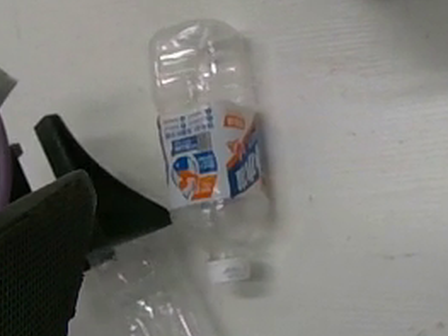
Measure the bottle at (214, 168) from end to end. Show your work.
Physical size ≈ 20.4 cm
Edges: (194, 21), (230, 279)
Size in pixels = √((230 − 194)² + (279 − 21)²) = 260 px
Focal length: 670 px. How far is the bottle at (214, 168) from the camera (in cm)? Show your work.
Depth = focal length × physical size / size in pixels = 670 × 20.4 / 260 = 52.6 cm
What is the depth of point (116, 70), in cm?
60.2
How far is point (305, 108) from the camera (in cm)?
52.3
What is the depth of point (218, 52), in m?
0.53
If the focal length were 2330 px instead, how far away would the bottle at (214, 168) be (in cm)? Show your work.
Depth = focal length × physical size / size in pixels = 2330 × 20.4 / 260 = 182.8 cm
